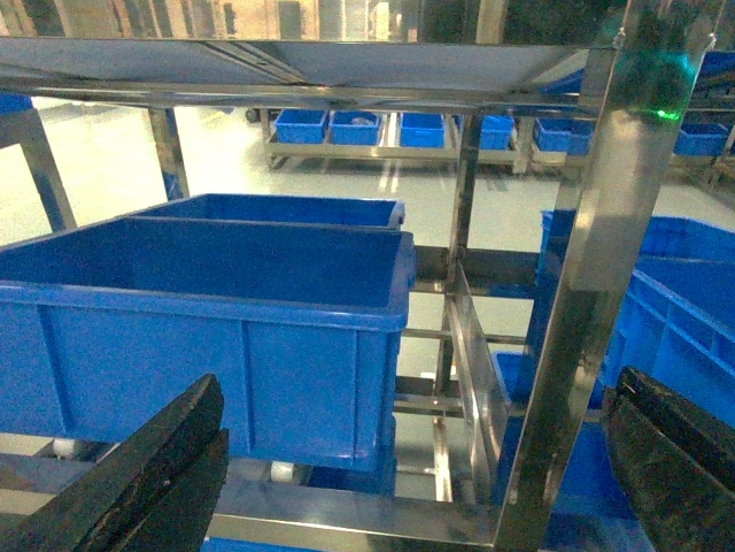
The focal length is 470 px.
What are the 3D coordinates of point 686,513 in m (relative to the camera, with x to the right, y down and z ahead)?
(0.053, 0.039, 0.079)

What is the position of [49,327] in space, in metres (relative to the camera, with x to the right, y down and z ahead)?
(-0.297, 0.037, 0.420)

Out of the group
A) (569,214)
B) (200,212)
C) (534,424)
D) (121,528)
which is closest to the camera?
(121,528)

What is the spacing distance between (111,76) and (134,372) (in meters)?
0.312

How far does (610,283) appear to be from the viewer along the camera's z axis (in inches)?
10.16

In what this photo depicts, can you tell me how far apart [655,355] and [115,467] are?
529 millimetres

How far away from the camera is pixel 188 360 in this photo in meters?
0.414

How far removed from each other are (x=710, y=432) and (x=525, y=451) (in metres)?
0.272

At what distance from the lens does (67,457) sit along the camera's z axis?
1.524ft

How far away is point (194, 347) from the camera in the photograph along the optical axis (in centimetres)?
40.8

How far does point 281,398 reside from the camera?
42.0 cm

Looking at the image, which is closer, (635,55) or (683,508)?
(683,508)

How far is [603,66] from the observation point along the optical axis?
0.211 m

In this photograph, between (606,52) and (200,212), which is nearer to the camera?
(606,52)

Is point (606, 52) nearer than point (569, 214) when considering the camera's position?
Yes

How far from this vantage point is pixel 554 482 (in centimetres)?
34.2

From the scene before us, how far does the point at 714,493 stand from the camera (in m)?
0.074

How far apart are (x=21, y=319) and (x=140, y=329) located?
0.115m

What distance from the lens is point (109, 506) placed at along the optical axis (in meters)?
0.065

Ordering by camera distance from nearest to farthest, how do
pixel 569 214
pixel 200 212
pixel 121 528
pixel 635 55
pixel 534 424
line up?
pixel 121 528, pixel 635 55, pixel 569 214, pixel 534 424, pixel 200 212

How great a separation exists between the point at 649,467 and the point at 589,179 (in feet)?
0.583

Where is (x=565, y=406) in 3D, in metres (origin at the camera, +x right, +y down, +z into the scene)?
(0.124, 0.079, 0.303)

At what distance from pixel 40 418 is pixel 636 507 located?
54.3 cm
